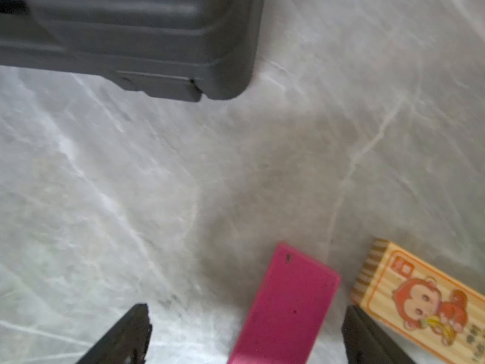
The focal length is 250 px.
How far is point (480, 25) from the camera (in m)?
0.124
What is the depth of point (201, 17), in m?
0.073
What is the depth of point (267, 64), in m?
0.133
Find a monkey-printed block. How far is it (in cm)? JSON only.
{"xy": [442, 321], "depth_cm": 9.8}
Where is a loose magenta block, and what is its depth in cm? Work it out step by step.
Position in the image: (281, 324)
Endpoints: (247, 315), (314, 343)
Size in the image = √((314 - 247)² + (343 - 315)²) = 73 px
Physical size ≈ 2.9 cm
Depth = focal length × physical size / size in the image = 250 × 2.9 / 73 = 9.9 cm
